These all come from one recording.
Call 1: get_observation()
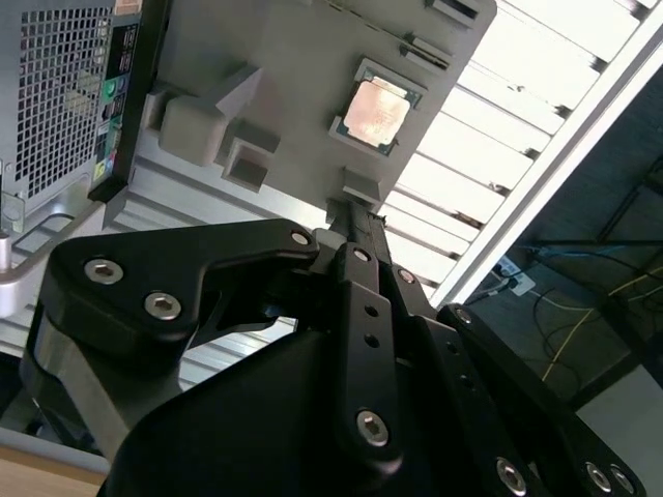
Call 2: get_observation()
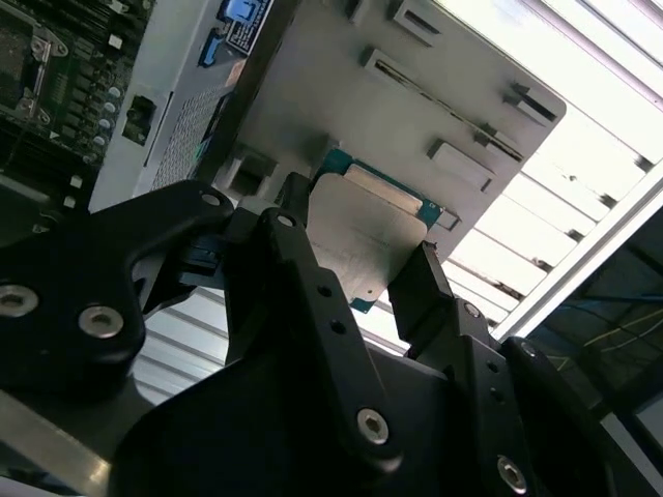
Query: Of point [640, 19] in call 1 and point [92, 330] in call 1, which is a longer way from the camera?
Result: Point [640, 19] in call 1.
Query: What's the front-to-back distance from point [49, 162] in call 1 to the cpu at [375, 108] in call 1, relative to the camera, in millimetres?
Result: 64 mm.
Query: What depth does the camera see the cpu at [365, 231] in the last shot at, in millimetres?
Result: 141 mm.
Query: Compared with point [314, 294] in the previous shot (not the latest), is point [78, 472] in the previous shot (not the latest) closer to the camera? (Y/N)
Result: N.
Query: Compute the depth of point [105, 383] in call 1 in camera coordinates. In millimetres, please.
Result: 65 mm.
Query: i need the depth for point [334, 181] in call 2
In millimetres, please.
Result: 133 mm.
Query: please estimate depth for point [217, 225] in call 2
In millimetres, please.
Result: 100 mm.
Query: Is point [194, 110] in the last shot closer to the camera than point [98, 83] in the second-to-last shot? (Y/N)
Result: Y.
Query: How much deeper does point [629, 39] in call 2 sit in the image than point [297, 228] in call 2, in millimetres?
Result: 193 mm.
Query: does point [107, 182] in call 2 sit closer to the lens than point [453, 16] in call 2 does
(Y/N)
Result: Y.
